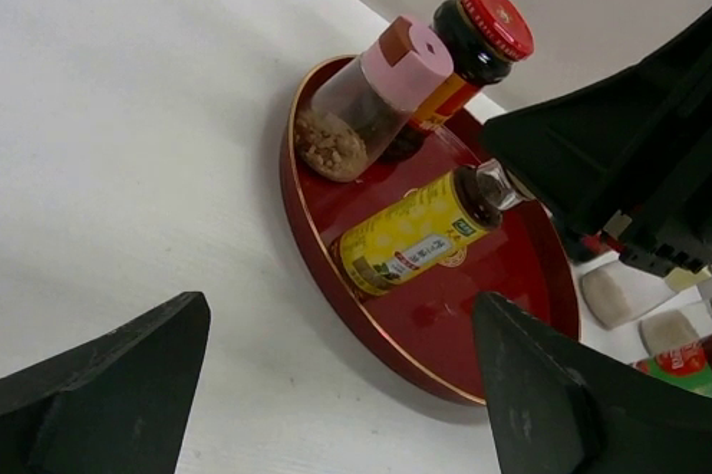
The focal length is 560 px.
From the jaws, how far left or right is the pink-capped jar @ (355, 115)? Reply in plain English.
5 millimeters right or so.
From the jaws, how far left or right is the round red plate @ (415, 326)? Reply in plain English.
44 millimeters right or so.
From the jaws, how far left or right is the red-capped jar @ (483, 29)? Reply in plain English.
85 millimeters right or so.
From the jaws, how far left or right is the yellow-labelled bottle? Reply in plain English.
27 millimeters right or so.
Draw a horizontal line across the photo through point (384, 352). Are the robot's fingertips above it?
Yes.
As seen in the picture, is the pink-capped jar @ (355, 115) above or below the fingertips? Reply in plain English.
In the picture, the pink-capped jar @ (355, 115) is above the fingertips.
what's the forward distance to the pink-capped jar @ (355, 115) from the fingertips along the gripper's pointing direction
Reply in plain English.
That'd be 203 millimeters.
